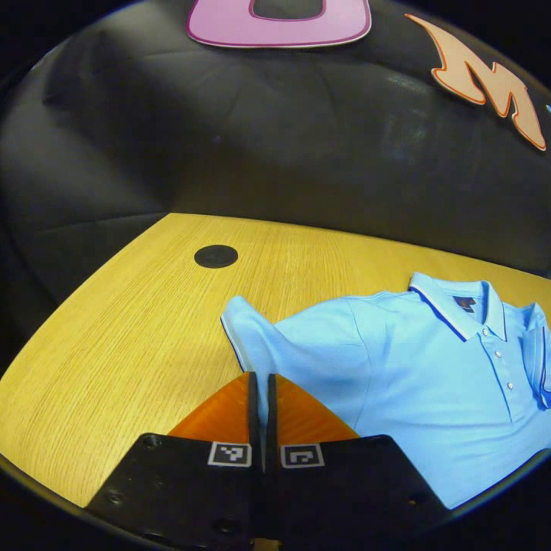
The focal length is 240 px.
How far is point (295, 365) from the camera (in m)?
0.163
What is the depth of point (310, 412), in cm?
9.8
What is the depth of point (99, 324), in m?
0.170
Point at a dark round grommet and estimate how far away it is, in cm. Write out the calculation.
Pixel: (216, 256)
Opposite edges: (193, 256), (238, 256)
Span in pixels = 238 - 193 = 45 px
Actual span ≈ 5.1 cm
Distance = focal length · actual span / span in pixels = 240 · 5.1 / 45 = 27.2 cm
